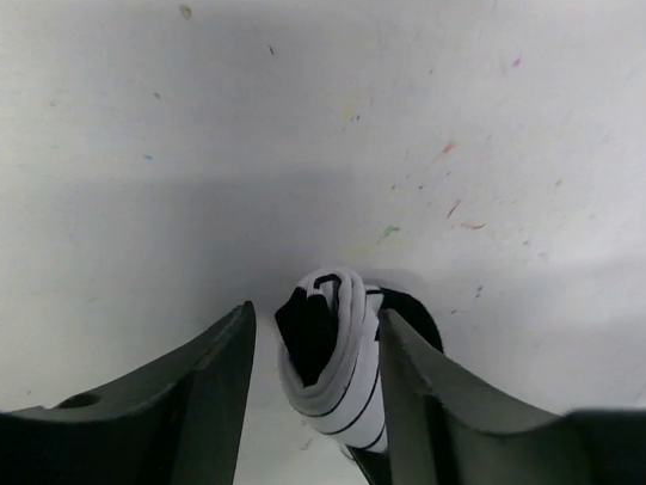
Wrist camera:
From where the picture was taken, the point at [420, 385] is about 8.4 cm away.
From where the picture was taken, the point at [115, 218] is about 13.8 cm away.
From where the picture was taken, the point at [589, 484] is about 3.2 cm away.
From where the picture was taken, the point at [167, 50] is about 12.7 cm away.
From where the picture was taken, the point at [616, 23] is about 19.4 cm away.
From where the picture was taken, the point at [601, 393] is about 33.4 cm away.
